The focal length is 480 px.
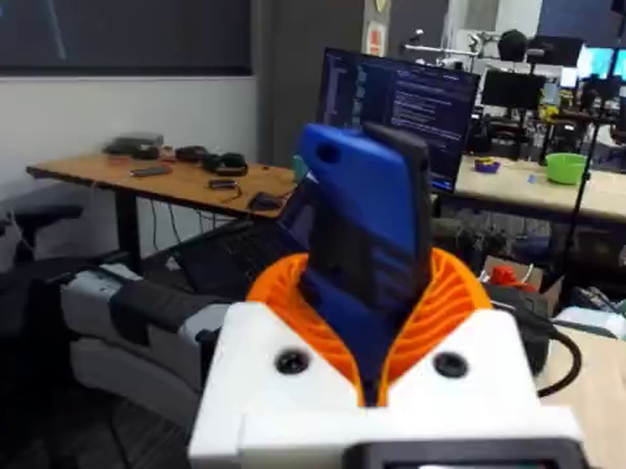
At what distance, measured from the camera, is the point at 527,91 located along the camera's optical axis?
4.382 meters

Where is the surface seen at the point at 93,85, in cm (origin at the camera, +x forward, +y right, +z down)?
(241.1, -106.2, -72.9)

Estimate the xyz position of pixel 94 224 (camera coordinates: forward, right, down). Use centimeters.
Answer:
(261.4, -113.9, -5.3)

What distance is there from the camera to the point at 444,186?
57.86 inches

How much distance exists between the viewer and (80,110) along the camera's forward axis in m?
2.372

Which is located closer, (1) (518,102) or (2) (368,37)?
(2) (368,37)

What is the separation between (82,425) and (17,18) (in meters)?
1.672

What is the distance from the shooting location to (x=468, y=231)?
3.042 m

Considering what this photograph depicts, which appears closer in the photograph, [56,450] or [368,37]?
[56,450]

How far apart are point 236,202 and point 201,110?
1554 mm

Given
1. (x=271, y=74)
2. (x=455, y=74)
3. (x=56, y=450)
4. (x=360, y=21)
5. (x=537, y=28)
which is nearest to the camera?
(x=455, y=74)

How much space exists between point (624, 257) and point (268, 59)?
261.8 centimetres

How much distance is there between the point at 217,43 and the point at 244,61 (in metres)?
0.298

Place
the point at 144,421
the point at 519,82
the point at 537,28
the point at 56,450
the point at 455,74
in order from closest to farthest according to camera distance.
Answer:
the point at 455,74, the point at 56,450, the point at 144,421, the point at 519,82, the point at 537,28

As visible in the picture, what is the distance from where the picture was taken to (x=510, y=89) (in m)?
4.474

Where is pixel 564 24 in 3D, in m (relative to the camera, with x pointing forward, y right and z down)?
(5.640, 3.119, -2.628)

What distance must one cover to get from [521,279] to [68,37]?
7.332ft

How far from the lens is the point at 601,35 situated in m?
5.517

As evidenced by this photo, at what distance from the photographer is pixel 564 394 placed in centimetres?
64.4

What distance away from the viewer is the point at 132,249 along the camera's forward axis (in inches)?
101.87

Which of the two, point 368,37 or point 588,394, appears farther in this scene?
point 368,37

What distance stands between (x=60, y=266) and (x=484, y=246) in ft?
7.373

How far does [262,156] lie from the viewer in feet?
12.229
